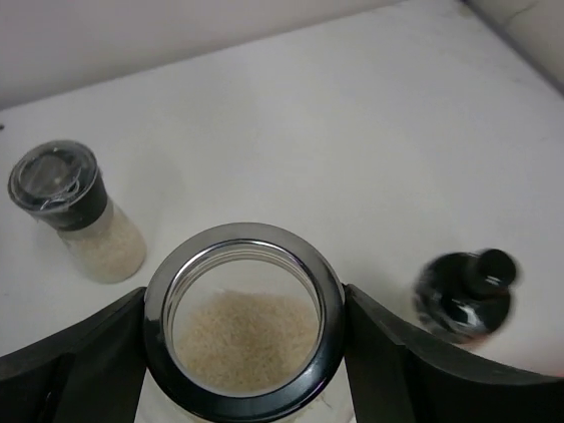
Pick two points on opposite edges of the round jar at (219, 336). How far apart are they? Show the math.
True size: about 6.4 cm
Endpoints: (144, 336), (344, 336)
Size in the image = 344 - 144 = 200 px
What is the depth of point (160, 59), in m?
0.527
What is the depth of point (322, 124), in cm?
45.8
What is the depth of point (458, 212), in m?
0.397
